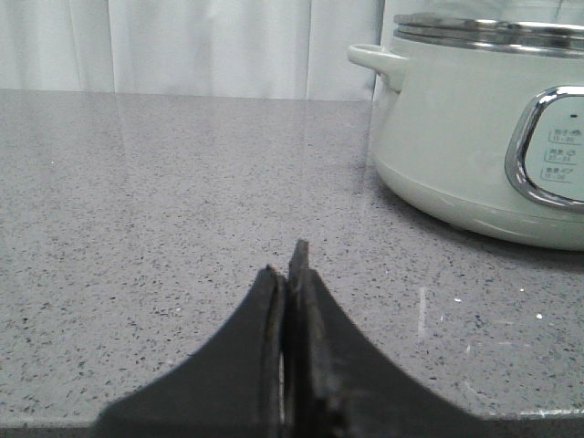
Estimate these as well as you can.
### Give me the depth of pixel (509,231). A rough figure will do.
Approximately 12 inches.

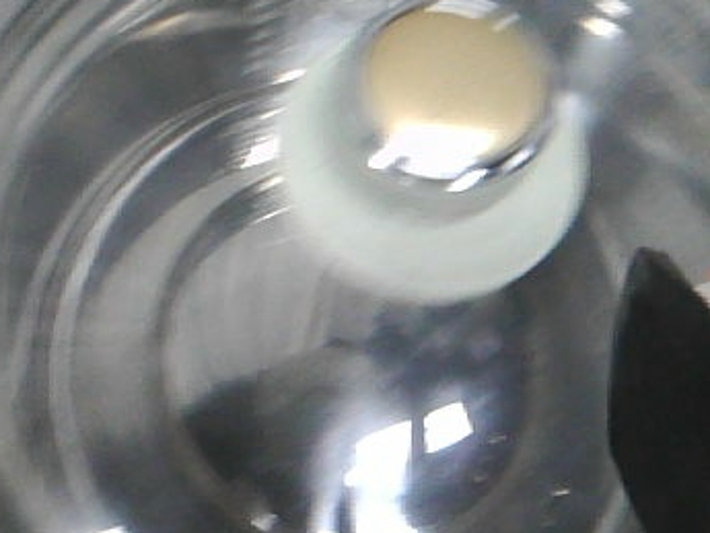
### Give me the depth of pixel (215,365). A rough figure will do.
Approximately 14 inches.

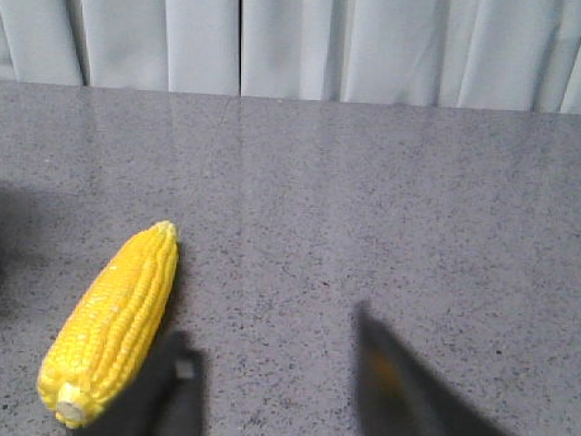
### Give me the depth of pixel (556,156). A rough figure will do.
Approximately 26 inches.

